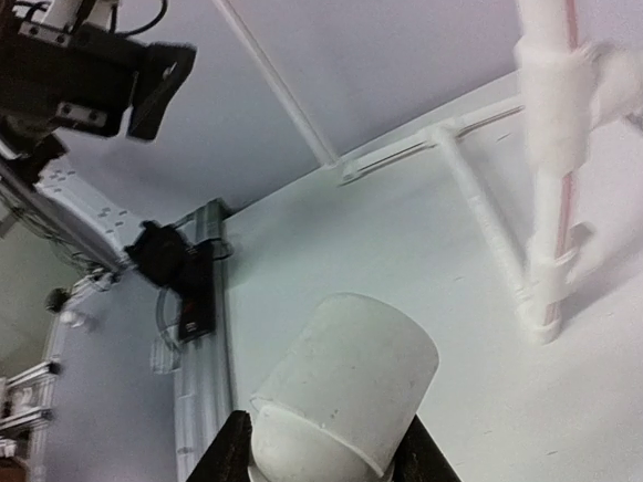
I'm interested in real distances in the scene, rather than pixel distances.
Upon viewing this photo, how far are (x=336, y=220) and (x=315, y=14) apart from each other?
0.331 metres

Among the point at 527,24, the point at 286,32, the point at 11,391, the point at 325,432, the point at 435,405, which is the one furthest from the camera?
the point at 11,391

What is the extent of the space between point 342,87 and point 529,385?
0.534m

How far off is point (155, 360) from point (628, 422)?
0.654 metres

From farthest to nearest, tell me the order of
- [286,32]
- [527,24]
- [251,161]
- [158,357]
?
[251,161], [158,357], [286,32], [527,24]

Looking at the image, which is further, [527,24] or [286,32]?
[286,32]

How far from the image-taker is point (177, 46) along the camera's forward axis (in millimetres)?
186

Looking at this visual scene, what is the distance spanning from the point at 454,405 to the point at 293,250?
1.125 feet

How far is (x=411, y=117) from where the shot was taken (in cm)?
68.9

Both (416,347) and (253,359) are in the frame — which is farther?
(253,359)

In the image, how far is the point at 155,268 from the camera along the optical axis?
52.0 centimetres

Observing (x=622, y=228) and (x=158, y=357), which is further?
(x=158, y=357)

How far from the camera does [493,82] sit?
2.079ft

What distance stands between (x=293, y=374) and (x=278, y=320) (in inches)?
18.60

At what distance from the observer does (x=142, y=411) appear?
0.524 meters

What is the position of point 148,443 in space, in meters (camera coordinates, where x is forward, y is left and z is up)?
(0.479, 0.260, -0.307)

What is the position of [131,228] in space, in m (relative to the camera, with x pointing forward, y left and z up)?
(0.515, 0.280, 0.018)

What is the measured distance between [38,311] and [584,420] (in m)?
1.915

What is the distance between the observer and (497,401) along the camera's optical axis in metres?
0.335

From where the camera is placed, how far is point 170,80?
18.4 cm

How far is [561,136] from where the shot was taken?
0.142 metres

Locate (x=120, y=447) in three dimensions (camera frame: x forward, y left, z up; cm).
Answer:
(49.8, 32.6, -33.6)

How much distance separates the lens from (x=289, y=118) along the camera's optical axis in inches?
25.64
